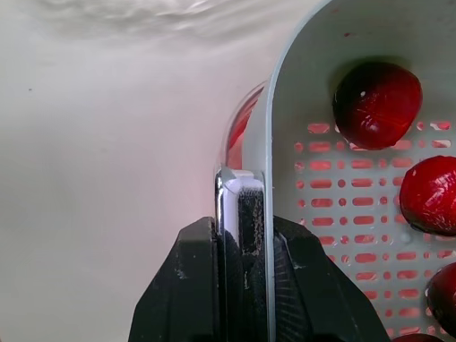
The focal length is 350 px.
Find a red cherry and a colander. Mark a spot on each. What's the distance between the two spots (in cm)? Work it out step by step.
Red cherry: pixel (378, 99), depth ≈ 12.7 cm
Colander: pixel (331, 186), depth ≈ 14.5 cm
Gap across the image ≈ 3.3 cm
Depth gap = 14.5 − 12.7 = 1.8 cm
Straight-line distance = √(gap across the image² + depth gap²) = √(3.3² + 1.8²) = 3.8 cm
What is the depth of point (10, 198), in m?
0.21
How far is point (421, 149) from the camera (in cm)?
14.8
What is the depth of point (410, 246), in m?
0.15
